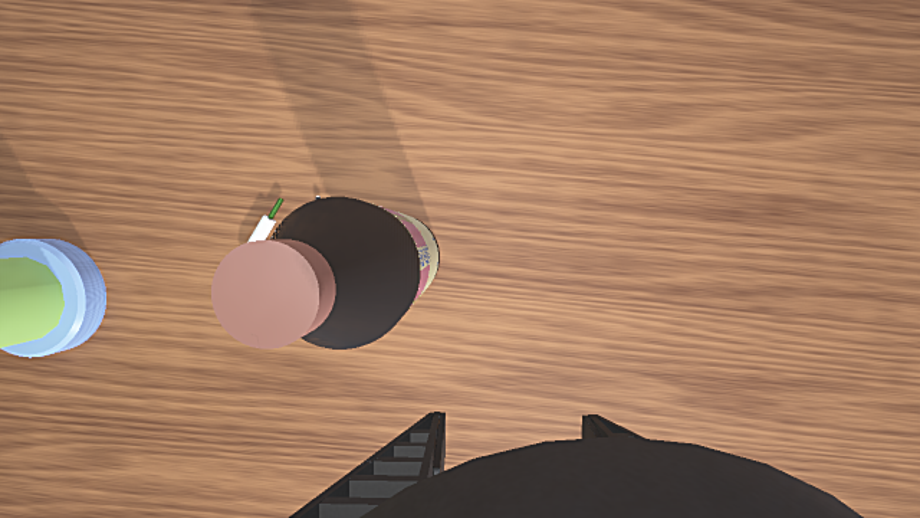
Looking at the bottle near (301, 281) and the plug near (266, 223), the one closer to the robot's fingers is the bottle.
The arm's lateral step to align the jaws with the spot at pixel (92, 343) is 312 mm to the left.
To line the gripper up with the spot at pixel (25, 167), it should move 359 mm to the left and 109 mm up.
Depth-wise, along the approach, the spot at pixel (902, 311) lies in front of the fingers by 186 mm.
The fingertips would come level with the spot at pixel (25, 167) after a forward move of 197 mm.
